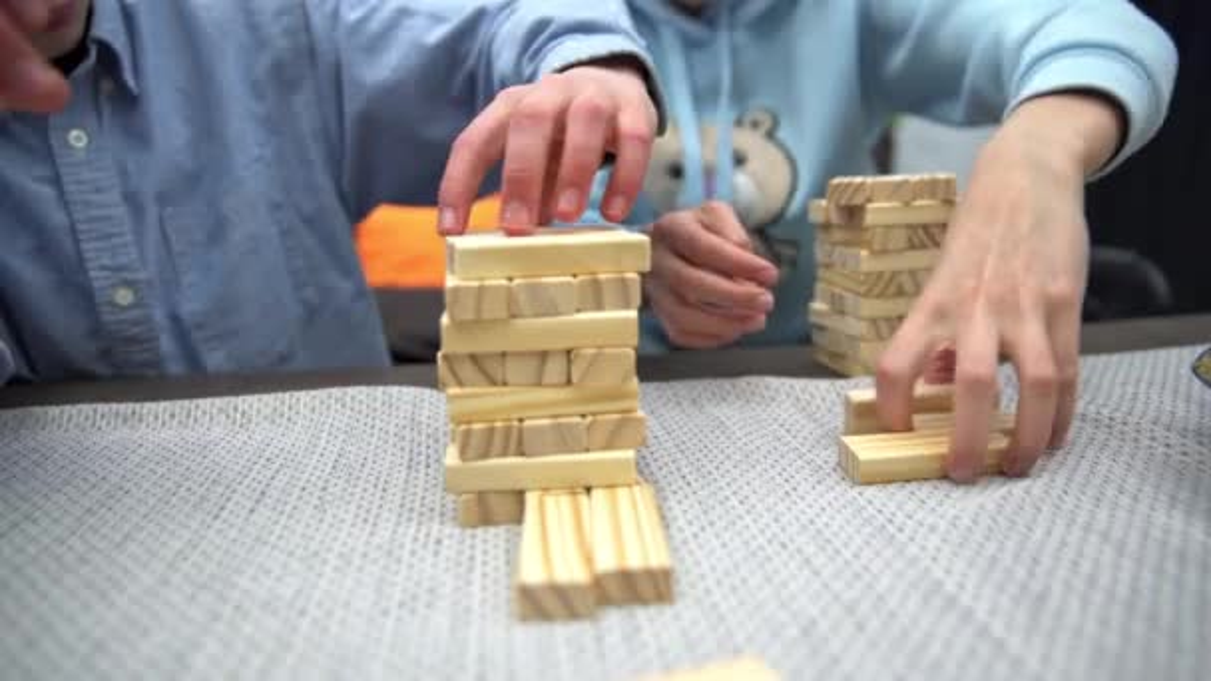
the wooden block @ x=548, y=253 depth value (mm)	480
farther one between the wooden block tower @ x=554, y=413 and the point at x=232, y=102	point at x=232, y=102
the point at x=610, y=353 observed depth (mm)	485
